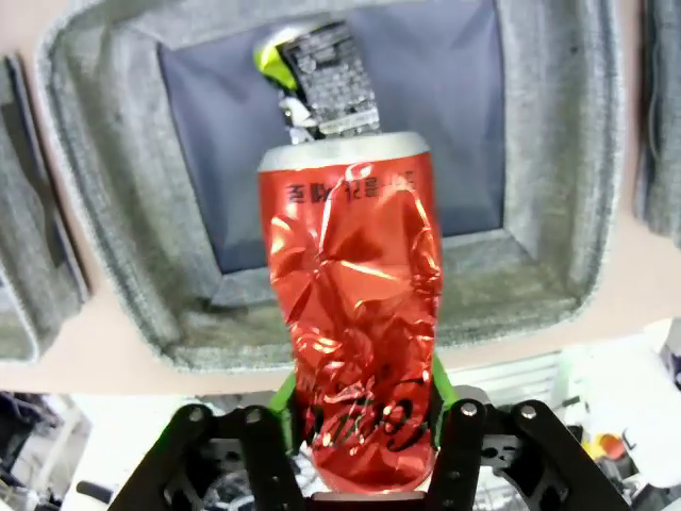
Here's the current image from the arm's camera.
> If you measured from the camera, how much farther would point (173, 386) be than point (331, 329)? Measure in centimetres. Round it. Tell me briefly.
Looks like 24 centimetres.
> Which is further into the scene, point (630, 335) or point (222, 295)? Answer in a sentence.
Point (630, 335) lies farther out.
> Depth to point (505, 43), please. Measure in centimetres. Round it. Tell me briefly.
19 centimetres from the camera.
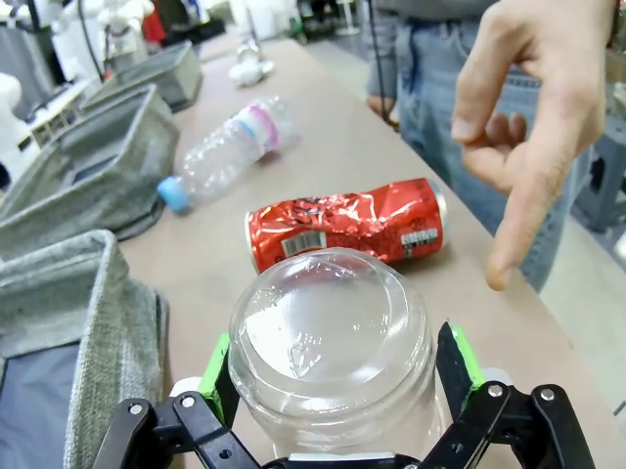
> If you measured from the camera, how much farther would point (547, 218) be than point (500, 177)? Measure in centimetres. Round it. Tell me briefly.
Looks like 25 centimetres.
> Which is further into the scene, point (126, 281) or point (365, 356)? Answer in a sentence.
Point (126, 281) lies farther out.
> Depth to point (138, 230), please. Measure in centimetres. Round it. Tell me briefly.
34 centimetres from the camera.
